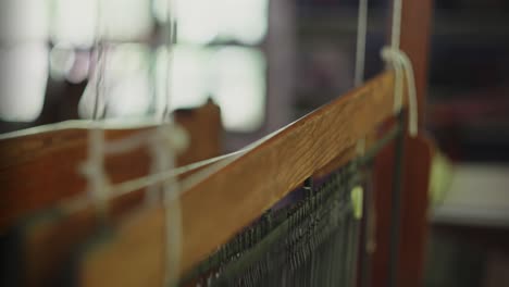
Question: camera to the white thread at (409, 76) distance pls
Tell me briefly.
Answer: The white thread at (409, 76) has a depth from the camera of 1064 mm.

